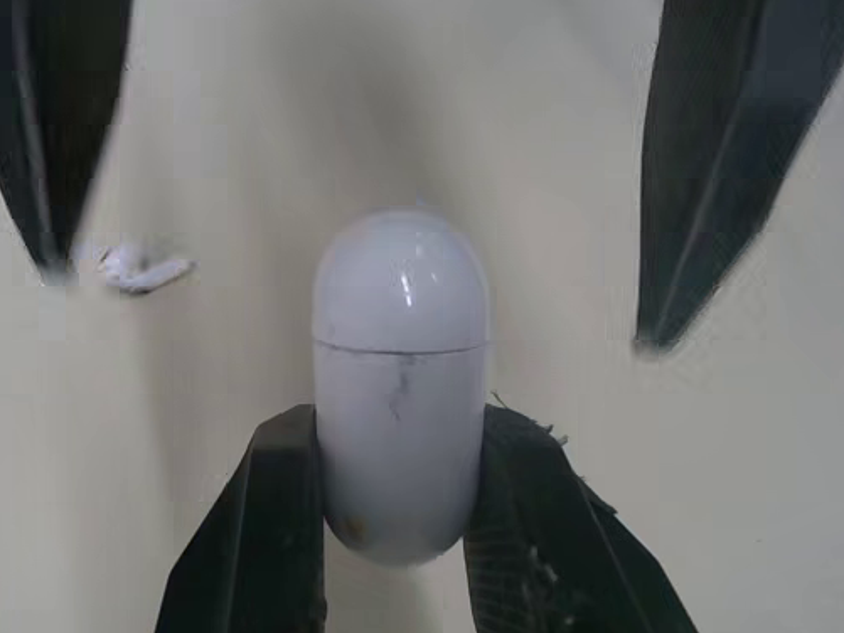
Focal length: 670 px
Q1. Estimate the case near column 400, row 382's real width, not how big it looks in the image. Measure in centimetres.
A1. 2 centimetres

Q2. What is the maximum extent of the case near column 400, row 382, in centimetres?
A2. 4 centimetres

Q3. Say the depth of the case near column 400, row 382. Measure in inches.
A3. 3 inches

